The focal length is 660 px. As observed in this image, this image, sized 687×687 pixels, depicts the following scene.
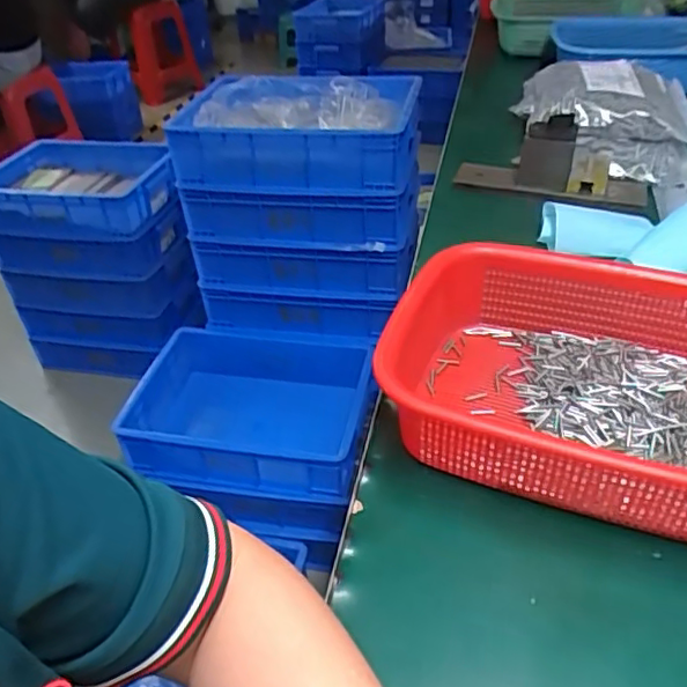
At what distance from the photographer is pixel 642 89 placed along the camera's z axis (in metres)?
0.80

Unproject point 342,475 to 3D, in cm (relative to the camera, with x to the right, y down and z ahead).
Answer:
(-0.1, 21.8, 108.6)

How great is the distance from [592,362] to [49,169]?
1503mm

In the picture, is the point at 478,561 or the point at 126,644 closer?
the point at 126,644

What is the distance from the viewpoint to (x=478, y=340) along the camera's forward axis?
0.55 meters

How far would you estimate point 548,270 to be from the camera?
1.697ft

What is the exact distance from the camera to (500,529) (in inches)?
15.84

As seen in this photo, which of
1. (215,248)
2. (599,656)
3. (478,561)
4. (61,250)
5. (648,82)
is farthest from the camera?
(61,250)

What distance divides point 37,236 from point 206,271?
0.49m

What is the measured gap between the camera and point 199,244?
1230 mm

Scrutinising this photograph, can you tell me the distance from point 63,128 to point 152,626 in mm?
2762

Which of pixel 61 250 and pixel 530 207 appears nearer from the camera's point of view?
pixel 530 207

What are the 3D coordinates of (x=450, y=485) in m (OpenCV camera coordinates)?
(0.070, 0.092, 0.429)

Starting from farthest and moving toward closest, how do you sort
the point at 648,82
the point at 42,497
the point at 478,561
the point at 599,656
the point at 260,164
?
the point at 260,164, the point at 648,82, the point at 478,561, the point at 599,656, the point at 42,497

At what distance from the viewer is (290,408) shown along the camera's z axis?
1.23 meters

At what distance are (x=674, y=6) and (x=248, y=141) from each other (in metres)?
0.90

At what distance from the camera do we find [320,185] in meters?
1.11

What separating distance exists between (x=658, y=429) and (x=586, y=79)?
55.4cm

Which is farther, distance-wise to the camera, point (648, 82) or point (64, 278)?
point (64, 278)

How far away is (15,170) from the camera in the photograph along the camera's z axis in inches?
62.32

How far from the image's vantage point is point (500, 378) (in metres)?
0.50

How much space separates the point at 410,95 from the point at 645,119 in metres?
0.51

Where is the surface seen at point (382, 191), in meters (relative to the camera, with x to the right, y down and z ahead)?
(0.064, -0.252, 1.091)
